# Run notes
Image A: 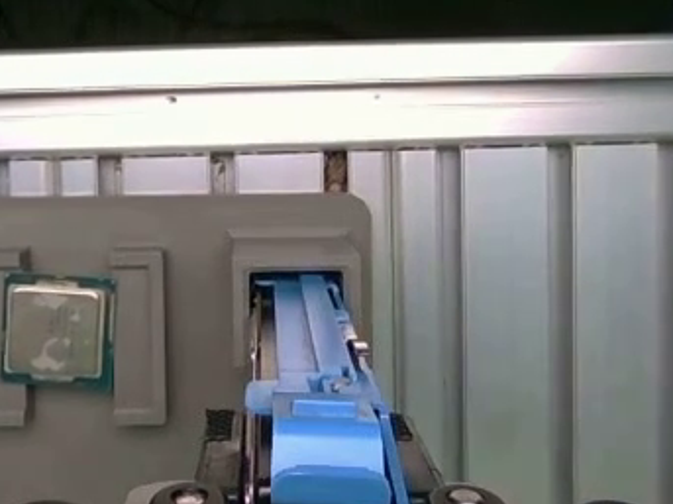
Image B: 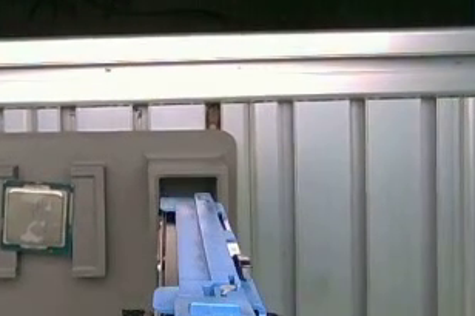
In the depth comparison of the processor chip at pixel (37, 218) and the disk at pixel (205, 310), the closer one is the disk.
